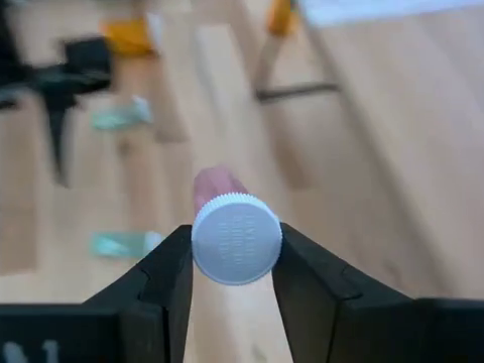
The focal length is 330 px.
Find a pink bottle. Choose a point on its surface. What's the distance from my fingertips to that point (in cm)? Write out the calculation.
Where the fingertips would meet: pixel (229, 239), depth ≈ 10.9 cm
Pink bottle: pixel (223, 219), depth ≈ 9.4 cm
Forward = object depth - fingertip depth = 9.4 - 10.9 = -1.5 cm
Right of the fingertips ≈ -0.3 cm
Down from the fingertips ≈ -0.8 cm
Total distance = √(forward² + right² + down²) = √((-1.5)² + (-0.3)² + (-0.8)²) = 1.7 cm
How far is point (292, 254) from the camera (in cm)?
8.3
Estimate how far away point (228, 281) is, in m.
0.10
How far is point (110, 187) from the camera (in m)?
0.35
